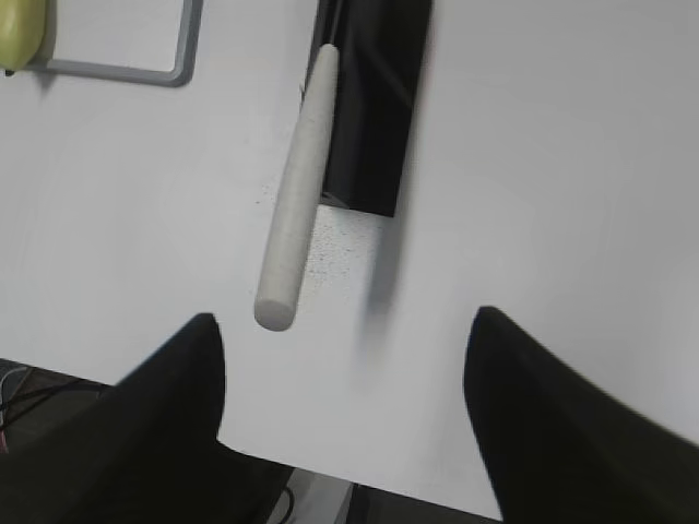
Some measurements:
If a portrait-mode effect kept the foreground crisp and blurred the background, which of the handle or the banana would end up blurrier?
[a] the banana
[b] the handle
a
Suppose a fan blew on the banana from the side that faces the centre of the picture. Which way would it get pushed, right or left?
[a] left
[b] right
a
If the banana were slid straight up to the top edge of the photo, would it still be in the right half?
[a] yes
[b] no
b
